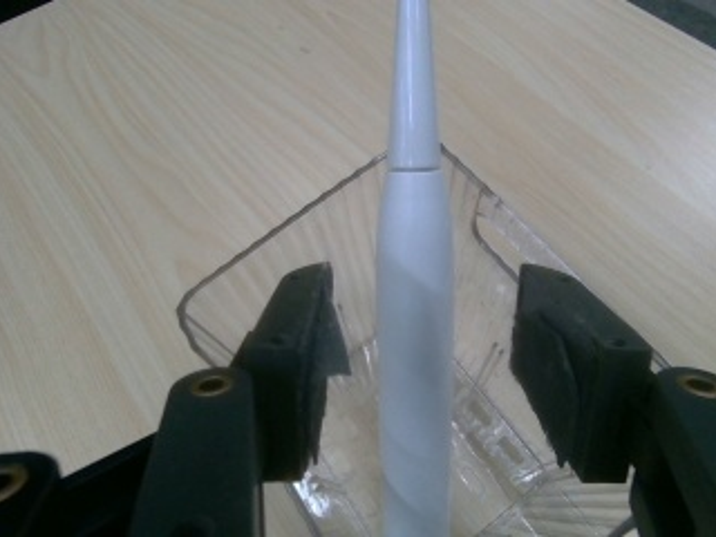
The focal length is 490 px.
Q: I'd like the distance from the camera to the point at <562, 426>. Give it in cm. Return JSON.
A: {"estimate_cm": 7.9}
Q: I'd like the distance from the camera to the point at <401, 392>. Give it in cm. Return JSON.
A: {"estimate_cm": 13.1}
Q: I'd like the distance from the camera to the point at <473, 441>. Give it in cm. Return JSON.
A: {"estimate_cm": 21.3}
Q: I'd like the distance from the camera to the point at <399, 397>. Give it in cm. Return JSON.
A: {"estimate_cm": 13.2}
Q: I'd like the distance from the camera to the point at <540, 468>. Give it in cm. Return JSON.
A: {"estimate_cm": 20.6}
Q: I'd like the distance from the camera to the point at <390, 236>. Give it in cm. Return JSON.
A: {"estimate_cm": 13.3}
